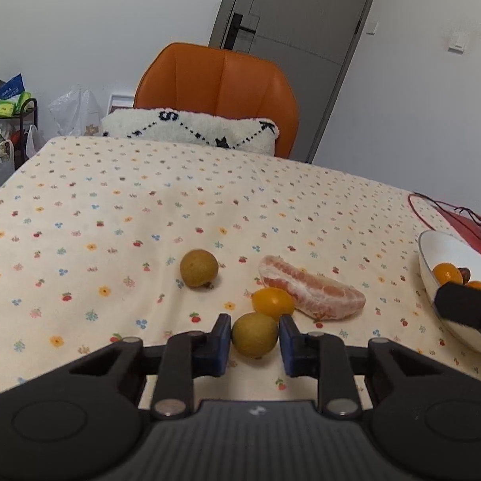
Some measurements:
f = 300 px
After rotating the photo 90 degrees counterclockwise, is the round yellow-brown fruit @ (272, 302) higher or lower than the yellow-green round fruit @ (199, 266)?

Higher

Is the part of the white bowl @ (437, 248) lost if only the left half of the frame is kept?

Yes

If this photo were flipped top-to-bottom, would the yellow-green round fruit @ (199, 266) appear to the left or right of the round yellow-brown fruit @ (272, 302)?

Left

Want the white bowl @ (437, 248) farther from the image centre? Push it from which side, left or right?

Left

